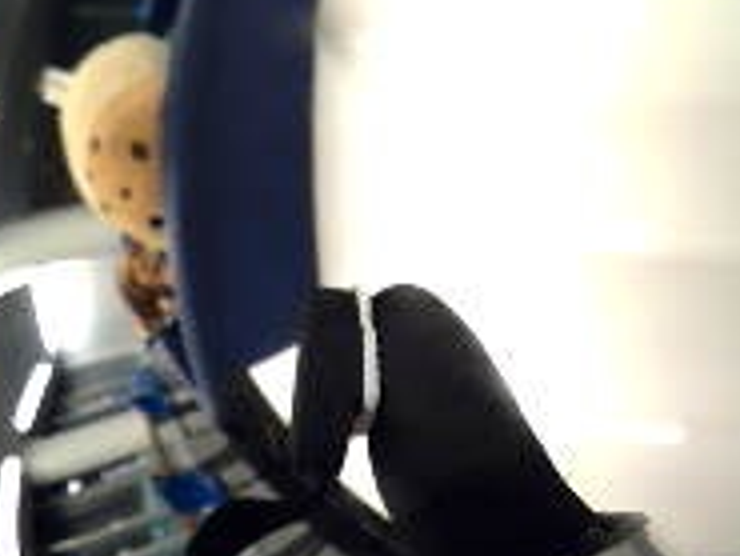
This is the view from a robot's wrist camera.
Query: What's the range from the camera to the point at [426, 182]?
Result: I'd say 5.9 in.
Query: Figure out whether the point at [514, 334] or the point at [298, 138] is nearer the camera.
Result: The point at [514, 334] is closer.
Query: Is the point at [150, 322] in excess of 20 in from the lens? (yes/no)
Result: no
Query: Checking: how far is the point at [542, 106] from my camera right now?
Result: That's 4.2 in.
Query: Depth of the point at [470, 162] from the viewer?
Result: Roughly 5.3 in from the viewpoint.
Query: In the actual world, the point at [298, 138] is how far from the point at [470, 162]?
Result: Close to 4.4 in.
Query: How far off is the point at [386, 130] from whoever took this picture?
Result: That's 6.2 in.
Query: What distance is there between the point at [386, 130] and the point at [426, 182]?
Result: My estimate is 1.5 in.
